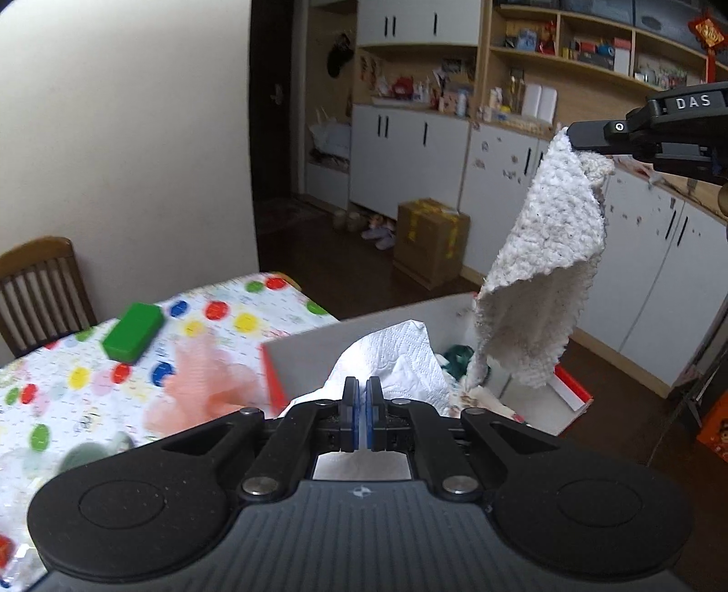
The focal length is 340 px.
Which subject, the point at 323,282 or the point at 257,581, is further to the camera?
the point at 323,282

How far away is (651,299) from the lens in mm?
1205

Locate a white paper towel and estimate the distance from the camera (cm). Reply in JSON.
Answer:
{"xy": [401, 364], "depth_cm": 16.5}

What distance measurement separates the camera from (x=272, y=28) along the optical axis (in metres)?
2.09

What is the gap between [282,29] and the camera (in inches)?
84.93

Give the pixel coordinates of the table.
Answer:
[68, 396]

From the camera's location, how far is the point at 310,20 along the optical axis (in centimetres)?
209.7

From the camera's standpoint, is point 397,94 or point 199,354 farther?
point 397,94

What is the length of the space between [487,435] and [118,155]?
121.3cm

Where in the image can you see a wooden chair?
(41, 292)

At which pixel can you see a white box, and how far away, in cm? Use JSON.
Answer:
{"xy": [319, 346], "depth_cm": 35.5}

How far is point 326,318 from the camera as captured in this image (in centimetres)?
52.8

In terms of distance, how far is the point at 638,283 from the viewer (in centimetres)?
124.1

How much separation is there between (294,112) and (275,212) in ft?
3.05

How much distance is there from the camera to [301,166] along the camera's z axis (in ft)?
9.50

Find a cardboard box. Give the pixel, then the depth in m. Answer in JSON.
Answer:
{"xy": [430, 242], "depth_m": 1.800}

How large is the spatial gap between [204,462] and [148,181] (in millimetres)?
1195

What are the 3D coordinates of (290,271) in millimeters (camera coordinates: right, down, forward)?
(-431, -193, 2047)

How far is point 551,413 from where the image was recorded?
1.033ft

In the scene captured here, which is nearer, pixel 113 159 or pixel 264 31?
pixel 113 159

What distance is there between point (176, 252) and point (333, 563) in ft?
4.33

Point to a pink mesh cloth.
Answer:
[205,387]

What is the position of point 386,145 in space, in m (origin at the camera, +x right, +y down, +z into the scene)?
(0.172, -1.064, 2.126)
